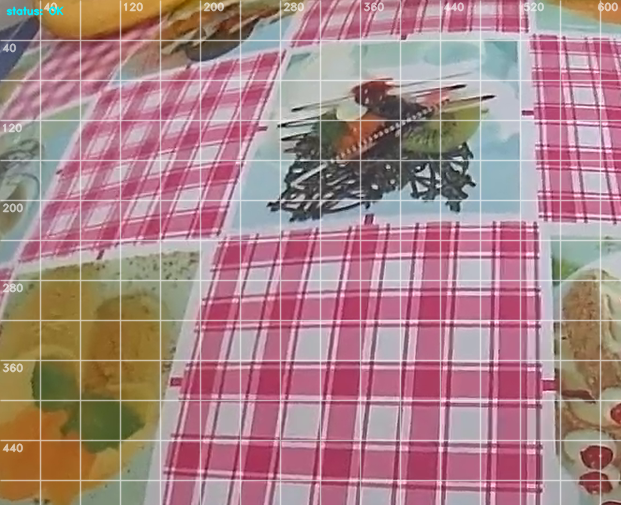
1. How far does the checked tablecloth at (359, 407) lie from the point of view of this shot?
approximately 0.170 m
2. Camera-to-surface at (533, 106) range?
approximately 0.226 m
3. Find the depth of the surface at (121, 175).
approximately 0.280 m
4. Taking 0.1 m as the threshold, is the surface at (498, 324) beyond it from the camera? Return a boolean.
true
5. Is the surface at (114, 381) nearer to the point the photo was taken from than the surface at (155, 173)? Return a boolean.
true
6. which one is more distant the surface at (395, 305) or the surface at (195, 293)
the surface at (195, 293)
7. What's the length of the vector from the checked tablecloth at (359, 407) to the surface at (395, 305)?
approximately 0.036 m
